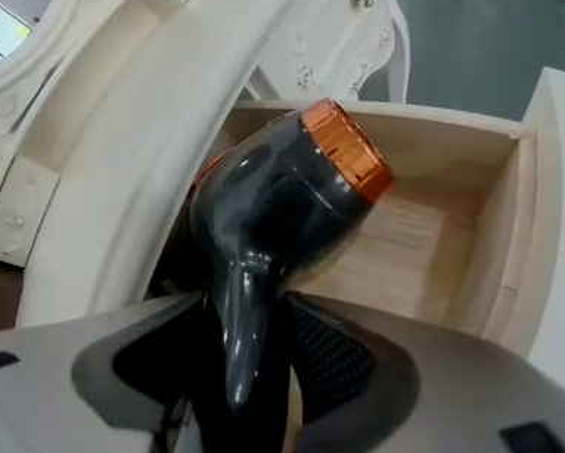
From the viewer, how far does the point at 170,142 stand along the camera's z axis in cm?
10.1

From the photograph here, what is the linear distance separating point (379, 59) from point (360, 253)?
32.6 centimetres

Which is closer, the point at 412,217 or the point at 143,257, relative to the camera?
the point at 143,257

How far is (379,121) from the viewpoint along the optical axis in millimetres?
117

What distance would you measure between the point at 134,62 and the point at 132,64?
0.017m

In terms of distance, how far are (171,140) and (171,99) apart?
1.74 inches

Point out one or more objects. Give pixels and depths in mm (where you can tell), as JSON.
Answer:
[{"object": "hair dryer", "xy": [281, 194], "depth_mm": 86}, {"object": "open wooden drawer", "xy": [511, 230]}]

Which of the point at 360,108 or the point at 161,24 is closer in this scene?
the point at 360,108

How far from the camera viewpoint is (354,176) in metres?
0.084

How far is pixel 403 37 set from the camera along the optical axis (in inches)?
15.43

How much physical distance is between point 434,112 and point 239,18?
0.146 meters

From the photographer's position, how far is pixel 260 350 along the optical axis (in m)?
0.086

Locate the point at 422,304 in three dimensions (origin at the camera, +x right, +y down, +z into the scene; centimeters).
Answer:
(9.6, 5.5, 14.3)

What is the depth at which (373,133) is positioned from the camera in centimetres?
12.8

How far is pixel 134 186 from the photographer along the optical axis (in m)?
0.097

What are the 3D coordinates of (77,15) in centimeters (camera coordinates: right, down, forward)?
(-35.9, -36.7, 18.3)

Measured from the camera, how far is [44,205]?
0.220 meters

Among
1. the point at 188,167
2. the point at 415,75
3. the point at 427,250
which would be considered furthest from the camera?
the point at 415,75
